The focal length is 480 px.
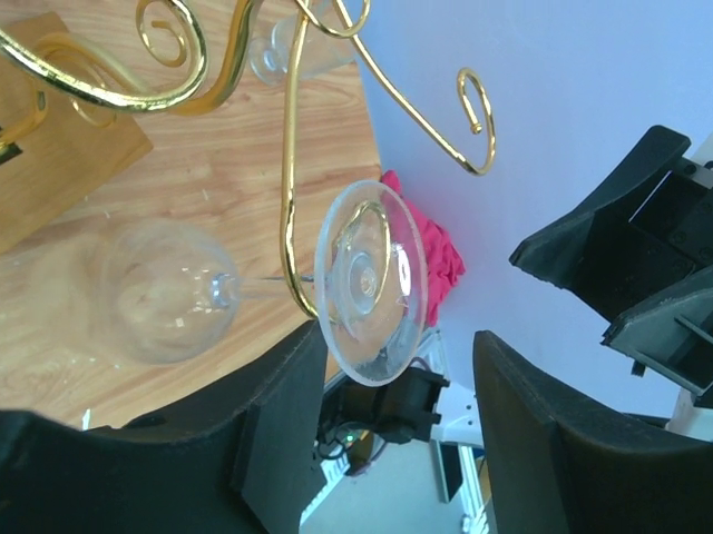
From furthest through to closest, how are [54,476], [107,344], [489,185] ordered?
[489,185] → [107,344] → [54,476]

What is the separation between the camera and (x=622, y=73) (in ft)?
2.072

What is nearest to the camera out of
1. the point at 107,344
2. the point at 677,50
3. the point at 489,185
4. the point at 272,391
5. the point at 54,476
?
the point at 54,476

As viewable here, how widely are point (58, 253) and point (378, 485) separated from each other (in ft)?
1.767

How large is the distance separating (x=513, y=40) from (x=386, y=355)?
0.688 m

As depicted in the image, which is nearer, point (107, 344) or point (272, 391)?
point (272, 391)

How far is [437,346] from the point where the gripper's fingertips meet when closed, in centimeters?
78.7

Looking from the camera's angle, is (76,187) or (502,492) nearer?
(502,492)

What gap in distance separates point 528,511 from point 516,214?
0.746m

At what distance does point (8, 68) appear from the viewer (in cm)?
36.3

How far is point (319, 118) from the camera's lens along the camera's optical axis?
2.220ft

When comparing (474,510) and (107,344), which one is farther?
(474,510)

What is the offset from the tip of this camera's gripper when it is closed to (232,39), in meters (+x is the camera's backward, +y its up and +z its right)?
(-0.057, 0.115, -0.064)

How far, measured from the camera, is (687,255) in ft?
0.748

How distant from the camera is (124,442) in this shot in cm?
4.5

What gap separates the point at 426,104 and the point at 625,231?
1.999ft

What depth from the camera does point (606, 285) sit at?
0.250m

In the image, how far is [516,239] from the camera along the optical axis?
0.785 meters

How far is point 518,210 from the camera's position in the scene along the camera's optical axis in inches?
30.29

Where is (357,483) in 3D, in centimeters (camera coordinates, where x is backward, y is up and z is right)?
(-67.8, -30.7, 0.2)

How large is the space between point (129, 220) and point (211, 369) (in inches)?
6.47

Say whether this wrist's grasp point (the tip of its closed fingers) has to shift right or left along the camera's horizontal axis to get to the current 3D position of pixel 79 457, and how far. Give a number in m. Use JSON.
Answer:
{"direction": "left", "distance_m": 0.036}

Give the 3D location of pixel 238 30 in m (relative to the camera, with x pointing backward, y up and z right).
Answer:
(-0.202, 0.097, -0.048)

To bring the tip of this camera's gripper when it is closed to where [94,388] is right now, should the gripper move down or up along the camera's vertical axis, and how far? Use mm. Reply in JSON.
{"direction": "down", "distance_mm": 80}

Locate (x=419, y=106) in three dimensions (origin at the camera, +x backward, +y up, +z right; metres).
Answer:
(-0.808, 0.272, 0.108)

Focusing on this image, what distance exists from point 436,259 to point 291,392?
706 mm

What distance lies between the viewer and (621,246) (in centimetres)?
24.8
